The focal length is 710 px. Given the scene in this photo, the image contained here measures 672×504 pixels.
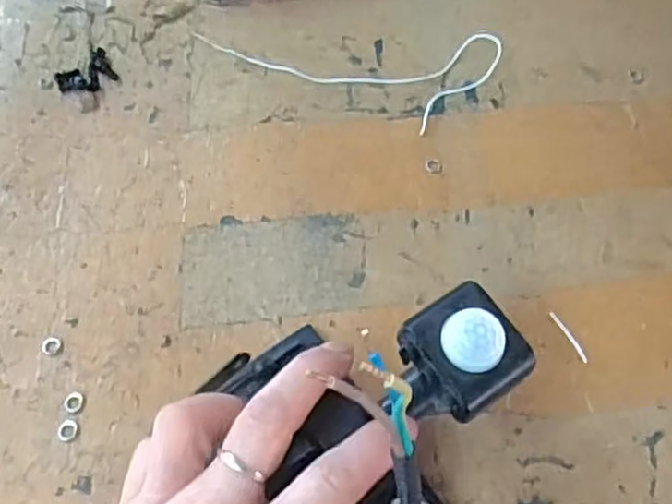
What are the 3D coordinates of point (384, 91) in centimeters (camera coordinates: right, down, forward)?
(2.7, -8.8, 38.8)

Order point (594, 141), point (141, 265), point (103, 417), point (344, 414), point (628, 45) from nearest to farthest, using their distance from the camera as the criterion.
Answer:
point (344, 414) < point (103, 417) < point (141, 265) < point (594, 141) < point (628, 45)

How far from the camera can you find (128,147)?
368 millimetres

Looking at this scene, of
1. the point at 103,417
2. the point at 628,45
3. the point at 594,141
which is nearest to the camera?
the point at 103,417

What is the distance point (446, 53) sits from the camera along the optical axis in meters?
0.40

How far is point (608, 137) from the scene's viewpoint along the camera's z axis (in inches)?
14.62

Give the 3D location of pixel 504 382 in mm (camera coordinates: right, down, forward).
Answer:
(62, 48, 256)

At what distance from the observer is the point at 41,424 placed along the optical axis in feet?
0.98

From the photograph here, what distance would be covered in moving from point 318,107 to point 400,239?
0.09 metres

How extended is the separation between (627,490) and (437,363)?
0.11 metres

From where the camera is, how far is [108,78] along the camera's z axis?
388mm

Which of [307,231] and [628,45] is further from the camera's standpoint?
[628,45]

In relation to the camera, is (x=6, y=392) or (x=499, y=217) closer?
(x=6, y=392)

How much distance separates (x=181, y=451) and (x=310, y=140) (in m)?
0.18

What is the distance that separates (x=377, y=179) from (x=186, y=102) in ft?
0.37

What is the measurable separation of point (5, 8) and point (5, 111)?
80mm

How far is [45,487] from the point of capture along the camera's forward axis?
28.7 cm

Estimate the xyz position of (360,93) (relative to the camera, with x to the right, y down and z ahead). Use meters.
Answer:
(0.013, -0.087, 0.387)

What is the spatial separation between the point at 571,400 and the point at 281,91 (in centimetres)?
21.6

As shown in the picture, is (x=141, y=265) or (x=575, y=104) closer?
(x=141, y=265)

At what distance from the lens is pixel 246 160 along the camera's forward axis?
14.29 inches

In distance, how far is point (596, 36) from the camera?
409 mm

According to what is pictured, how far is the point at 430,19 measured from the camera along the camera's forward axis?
413mm
